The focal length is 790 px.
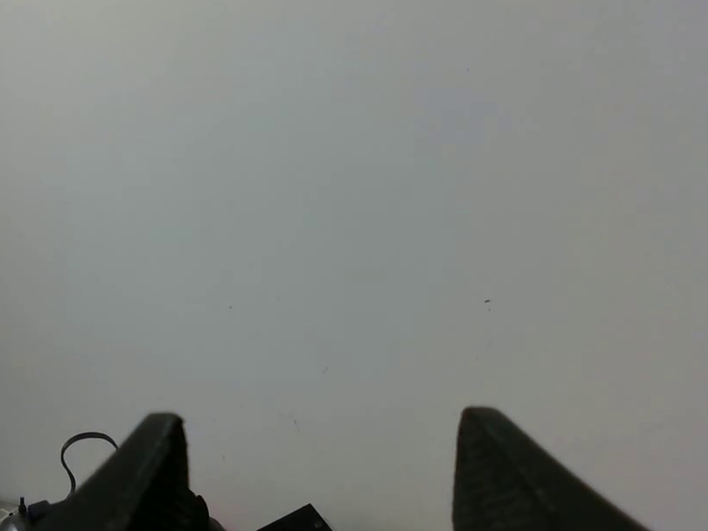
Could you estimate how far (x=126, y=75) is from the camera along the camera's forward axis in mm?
688

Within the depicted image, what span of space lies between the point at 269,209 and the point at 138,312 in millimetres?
217

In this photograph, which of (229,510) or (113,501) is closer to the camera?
(113,501)

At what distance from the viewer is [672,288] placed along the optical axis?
0.570 metres

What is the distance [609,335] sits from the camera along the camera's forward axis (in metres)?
0.603

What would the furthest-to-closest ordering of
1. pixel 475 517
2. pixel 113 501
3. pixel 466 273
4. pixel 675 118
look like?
pixel 466 273
pixel 675 118
pixel 475 517
pixel 113 501

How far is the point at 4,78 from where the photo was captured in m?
0.748

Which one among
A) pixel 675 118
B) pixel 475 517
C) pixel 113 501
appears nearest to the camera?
pixel 113 501

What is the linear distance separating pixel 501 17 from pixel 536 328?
23.6 centimetres

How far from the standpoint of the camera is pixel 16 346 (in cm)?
91.6

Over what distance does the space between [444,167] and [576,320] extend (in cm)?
15.2

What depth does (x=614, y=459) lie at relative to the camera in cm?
64.6

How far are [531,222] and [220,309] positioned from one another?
0.318m

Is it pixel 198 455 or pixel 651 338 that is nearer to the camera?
pixel 651 338

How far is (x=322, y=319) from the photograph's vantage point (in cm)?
71.0

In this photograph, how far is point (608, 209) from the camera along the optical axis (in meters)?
0.565

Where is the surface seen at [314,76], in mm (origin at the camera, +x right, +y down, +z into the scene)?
(-31, -148, 615)

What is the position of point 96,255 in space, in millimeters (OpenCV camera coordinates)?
(-265, -11, 797)

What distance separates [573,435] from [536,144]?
0.797 feet

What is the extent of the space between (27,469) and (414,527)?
55.1 cm

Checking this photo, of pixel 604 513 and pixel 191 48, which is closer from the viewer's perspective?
pixel 604 513

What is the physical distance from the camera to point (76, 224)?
79.0 cm

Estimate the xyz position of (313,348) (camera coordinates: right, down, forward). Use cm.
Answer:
(-3.8, 7.7, 72.8)
